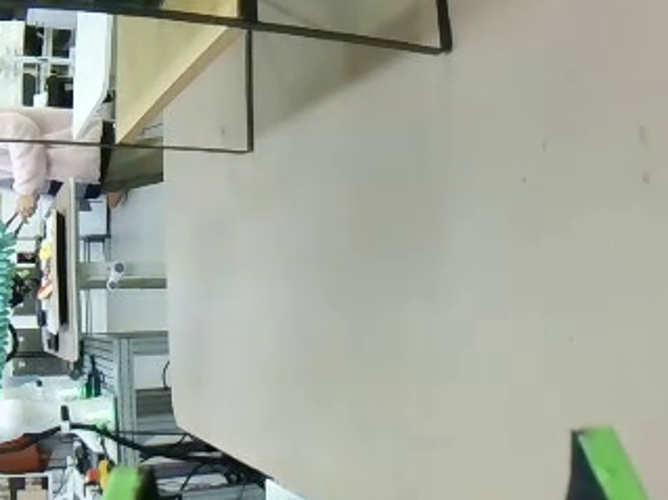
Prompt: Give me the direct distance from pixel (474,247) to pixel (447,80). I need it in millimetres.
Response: 125 mm

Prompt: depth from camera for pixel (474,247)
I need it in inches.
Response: 19.9 in

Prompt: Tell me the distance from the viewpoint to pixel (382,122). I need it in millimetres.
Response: 611 mm

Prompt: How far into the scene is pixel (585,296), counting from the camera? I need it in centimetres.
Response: 41.1 cm

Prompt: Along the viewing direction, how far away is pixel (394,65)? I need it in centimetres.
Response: 59.2 cm

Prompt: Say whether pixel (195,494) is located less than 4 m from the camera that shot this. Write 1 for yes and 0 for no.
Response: 1

